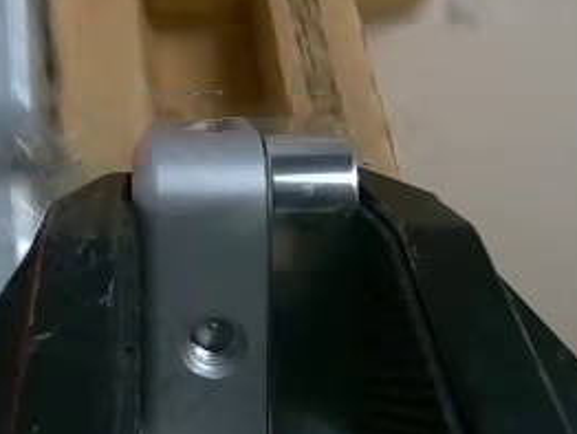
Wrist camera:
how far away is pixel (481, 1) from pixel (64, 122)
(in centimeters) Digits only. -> 11.0
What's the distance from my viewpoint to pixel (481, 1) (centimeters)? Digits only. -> 21.5
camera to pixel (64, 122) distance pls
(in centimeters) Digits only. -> 15.7
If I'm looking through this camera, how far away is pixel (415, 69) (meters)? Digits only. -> 0.208
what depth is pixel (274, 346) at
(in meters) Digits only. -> 0.089
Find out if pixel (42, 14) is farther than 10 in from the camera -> No.
